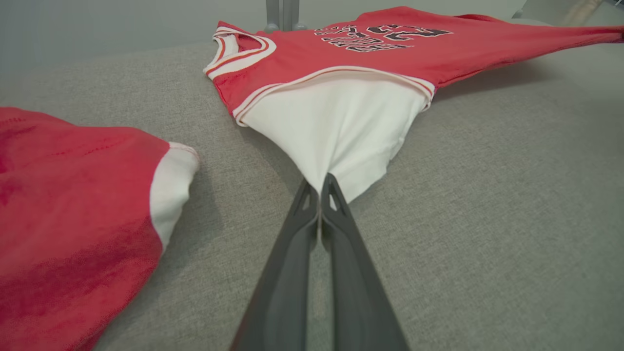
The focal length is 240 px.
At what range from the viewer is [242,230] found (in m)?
0.142

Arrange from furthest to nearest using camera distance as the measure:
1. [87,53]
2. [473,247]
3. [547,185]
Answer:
[87,53]
[547,185]
[473,247]

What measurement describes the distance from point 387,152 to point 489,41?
23.1cm

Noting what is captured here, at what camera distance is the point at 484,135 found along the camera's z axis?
209 millimetres

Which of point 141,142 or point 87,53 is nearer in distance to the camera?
point 141,142

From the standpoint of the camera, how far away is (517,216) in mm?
168

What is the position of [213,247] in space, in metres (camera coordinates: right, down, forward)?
(-0.056, 0.046, 0.136)

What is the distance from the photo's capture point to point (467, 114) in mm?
223

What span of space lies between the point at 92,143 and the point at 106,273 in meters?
0.066

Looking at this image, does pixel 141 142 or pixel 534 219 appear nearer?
pixel 141 142

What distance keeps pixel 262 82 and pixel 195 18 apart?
462 mm

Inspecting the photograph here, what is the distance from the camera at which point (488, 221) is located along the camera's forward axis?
0.533 feet

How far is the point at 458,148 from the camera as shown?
0.645 ft

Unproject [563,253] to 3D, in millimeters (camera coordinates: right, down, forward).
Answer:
(176, 60, 157)

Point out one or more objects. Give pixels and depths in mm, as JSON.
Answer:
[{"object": "white sleeve", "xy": [336, 131], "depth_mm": 136}]

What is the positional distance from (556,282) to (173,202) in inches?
9.12

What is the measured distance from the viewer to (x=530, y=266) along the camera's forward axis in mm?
150

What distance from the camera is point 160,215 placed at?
9.9 cm
